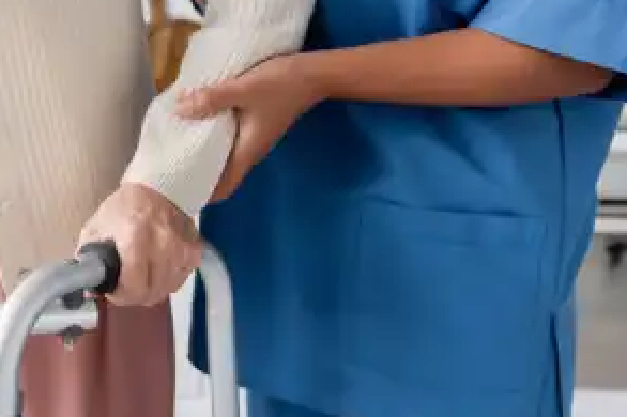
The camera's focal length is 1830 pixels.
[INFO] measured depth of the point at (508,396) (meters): 1.59
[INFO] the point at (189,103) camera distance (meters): 1.54
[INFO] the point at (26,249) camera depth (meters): 1.63
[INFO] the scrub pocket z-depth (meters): 1.60
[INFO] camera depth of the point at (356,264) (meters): 1.64
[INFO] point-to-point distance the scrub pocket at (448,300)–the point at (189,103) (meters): 0.29
